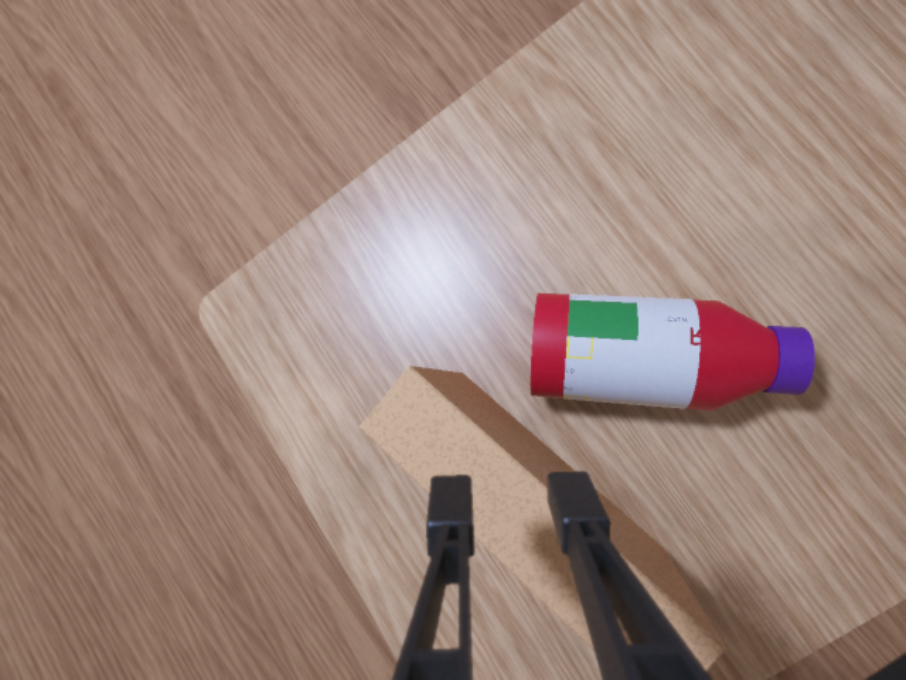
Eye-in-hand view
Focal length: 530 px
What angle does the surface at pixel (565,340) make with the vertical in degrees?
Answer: 88
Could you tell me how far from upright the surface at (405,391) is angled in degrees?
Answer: 90
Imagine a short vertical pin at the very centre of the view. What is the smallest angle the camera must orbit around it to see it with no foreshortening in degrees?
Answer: 78
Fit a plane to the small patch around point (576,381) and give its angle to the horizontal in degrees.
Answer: 43
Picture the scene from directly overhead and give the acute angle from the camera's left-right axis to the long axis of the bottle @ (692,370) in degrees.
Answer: 5
